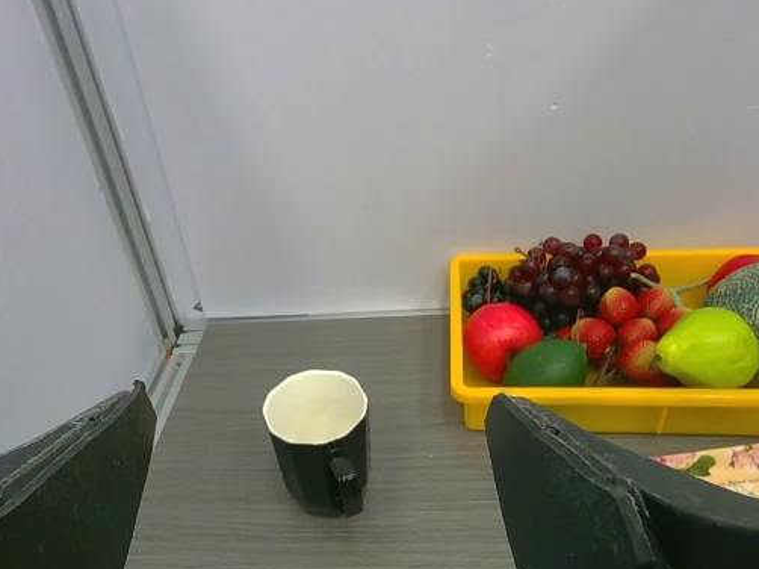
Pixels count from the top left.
* **the black cup near (316,410) width, estimated:** 7 cm.
